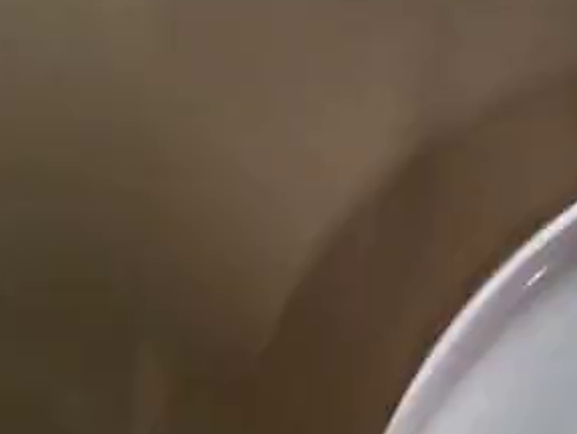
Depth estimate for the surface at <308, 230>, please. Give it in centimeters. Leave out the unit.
13.8

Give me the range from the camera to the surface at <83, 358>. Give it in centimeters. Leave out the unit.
14.0

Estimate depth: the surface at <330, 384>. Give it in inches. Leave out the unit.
5.7

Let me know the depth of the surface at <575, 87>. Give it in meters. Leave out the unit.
0.136

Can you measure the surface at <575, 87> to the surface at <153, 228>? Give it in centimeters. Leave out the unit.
7.8

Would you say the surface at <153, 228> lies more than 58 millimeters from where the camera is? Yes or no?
yes

